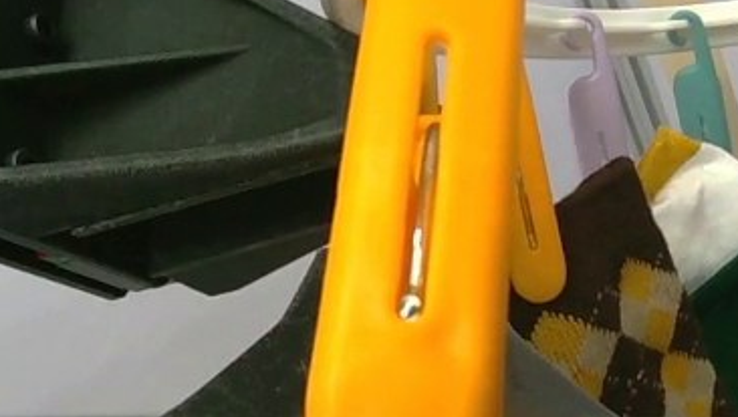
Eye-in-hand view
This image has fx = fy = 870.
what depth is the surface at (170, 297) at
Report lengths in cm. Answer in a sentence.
The z-distance from the camera to the surface at (170, 297) is 61.9 cm.
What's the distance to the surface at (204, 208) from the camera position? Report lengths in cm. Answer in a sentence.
The surface at (204, 208) is at a depth of 18.0 cm.
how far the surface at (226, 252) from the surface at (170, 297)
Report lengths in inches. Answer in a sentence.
The distance from the surface at (226, 252) to the surface at (170, 297) is 17.9 in.
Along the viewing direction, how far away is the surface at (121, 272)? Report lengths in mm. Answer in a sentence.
The distance between the lens and the surface at (121, 272) is 184 mm.
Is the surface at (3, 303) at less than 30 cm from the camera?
No
